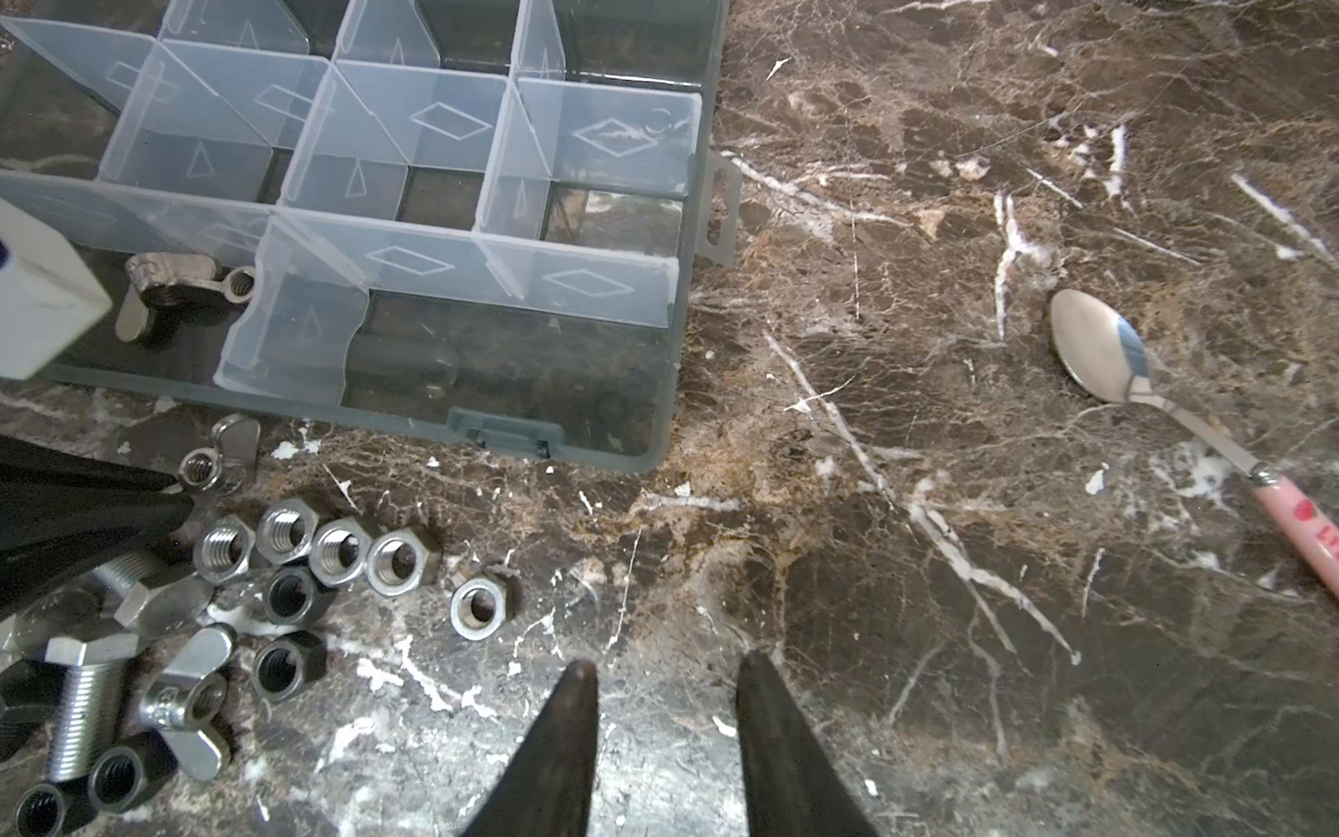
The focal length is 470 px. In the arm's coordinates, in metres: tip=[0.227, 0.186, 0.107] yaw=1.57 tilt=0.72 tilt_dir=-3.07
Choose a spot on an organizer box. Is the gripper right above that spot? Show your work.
Organizer box: pixel (674, 347)
Going straight down, the gripper lands at: (679, 612)
Offset right in the picture ≈ 0.001 m
Offset up in the picture ≈ 0.087 m
Picture right, in the arm's axes = (cos(yaw), sin(yaw)) = (cos(1.57), sin(1.57)) = (0.001, 1.000)
Picture up, in the arm's axes = (-sin(yaw), cos(yaw)) = (-1.000, 0.001)
Move = offset right × picture right + offset up × picture up = 0.001 × (0.001, 1.000) + 0.087 × (-1.000, 0.001) = (-0.087, 0.001) m
New position = tip + move = (0.227, 0.186) + (-0.087, 0.001) = (0.140, 0.187) m
Length of the move = √((-0.087)² + 0.001²) = 0.087 m
Lined up (within 0.02 m)? 0.087 ≥ 0.02, so no
